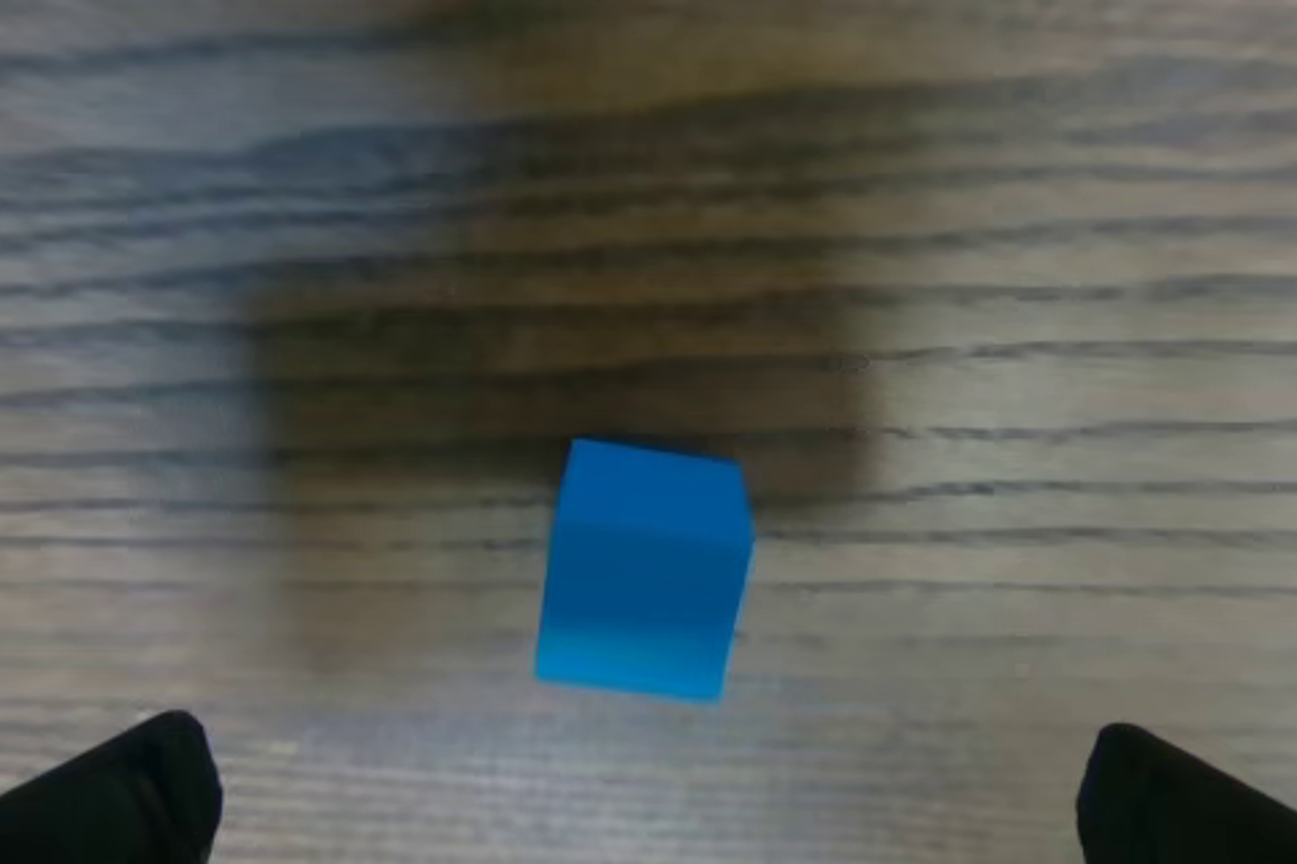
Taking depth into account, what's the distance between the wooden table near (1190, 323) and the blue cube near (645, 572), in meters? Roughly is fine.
0.09 meters.
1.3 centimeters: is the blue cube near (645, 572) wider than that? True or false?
True.
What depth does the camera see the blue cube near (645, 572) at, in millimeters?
111 millimeters.
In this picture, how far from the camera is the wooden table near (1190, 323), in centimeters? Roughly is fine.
12 centimeters.
